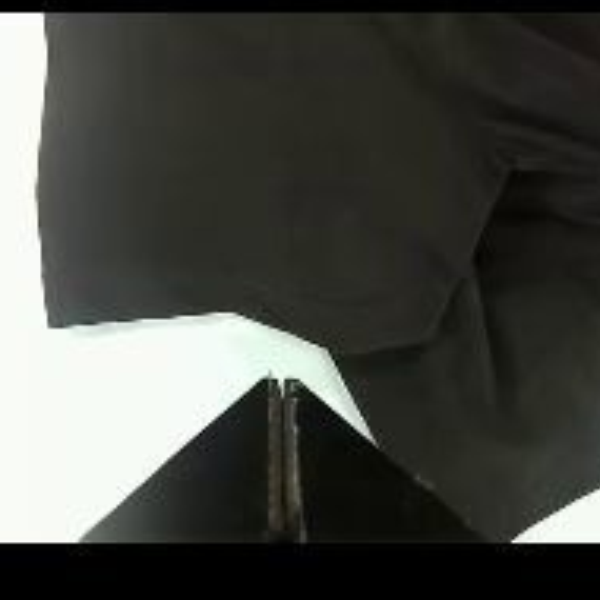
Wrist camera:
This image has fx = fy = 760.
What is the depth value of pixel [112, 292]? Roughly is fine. Approx. 294 mm.
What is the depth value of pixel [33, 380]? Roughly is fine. Approx. 317 mm.
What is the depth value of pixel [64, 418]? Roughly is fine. Approx. 324 mm.
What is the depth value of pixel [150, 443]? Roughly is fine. Approx. 334 mm.
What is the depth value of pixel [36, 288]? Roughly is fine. Approx. 307 mm.
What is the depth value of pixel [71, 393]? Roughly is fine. Approx. 322 mm.
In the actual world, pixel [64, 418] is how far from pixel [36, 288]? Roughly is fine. Approx. 58 mm.
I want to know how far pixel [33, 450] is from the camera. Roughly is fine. Approx. 325 mm.
